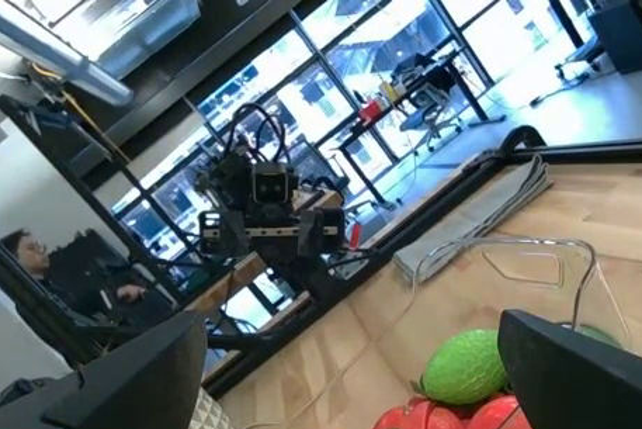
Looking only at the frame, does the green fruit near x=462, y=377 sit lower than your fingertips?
Yes.

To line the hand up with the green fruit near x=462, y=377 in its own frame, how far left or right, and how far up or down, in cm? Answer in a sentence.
To center the green fruit near x=462, y=377 on the tool axis, the gripper moves 8 centimeters right and 13 centimeters down.

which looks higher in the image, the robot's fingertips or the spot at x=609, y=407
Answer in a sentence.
In the image, the robot's fingertips appear higher than the spot at x=609, y=407.

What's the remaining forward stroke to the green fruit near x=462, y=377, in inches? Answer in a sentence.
Moving straight along its axis, the tool tip reaches the level of the green fruit near x=462, y=377 after 6 inches.

